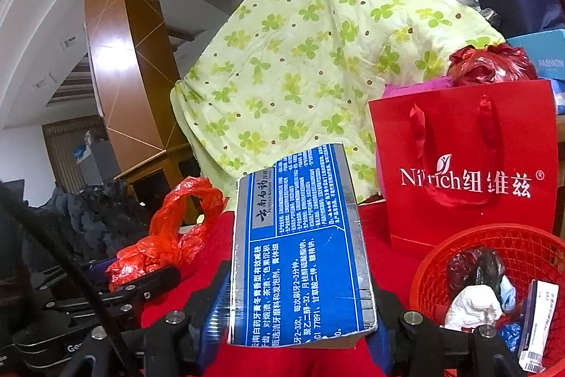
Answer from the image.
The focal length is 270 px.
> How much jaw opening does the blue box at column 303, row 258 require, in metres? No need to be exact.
0.05 m
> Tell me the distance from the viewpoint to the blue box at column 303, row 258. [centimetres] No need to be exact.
10 cm
